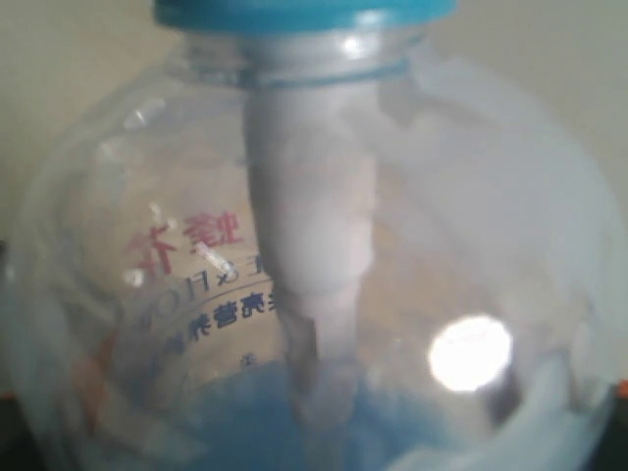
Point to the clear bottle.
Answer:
(441, 225)

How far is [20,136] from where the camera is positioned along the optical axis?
0.338 meters

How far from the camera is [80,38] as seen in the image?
1.587ft

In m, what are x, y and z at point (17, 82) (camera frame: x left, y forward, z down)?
(0.236, 0.390, -0.106)

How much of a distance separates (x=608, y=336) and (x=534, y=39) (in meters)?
0.213

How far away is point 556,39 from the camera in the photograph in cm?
32.7

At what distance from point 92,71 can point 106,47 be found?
0.045 m

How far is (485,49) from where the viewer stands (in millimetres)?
359

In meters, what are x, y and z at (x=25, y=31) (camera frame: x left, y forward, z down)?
(0.272, 0.462, -0.174)

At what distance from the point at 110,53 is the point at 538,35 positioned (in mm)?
385

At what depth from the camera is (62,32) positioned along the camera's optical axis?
0.484 m

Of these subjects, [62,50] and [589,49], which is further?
[62,50]

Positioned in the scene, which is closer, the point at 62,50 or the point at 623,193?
the point at 623,193

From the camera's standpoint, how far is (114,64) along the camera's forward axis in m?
0.476

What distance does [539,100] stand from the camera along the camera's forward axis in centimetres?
34.3

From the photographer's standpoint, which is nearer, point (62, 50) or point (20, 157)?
point (20, 157)

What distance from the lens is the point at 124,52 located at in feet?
1.585

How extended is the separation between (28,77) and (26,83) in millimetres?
13
